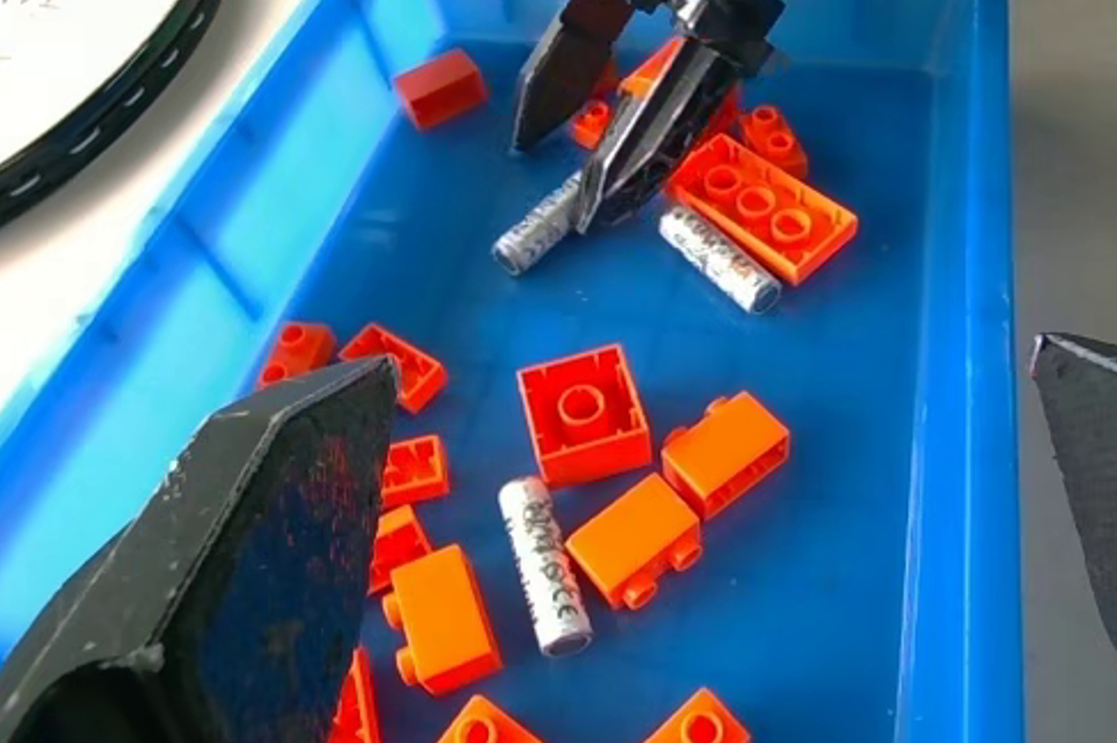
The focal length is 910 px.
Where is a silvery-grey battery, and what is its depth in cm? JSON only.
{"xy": [556, 608], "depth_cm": 21.5}
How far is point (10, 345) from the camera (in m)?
0.30
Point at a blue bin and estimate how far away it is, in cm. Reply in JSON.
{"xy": [847, 611], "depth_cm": 21.9}
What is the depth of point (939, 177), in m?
0.29
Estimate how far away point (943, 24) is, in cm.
30.9
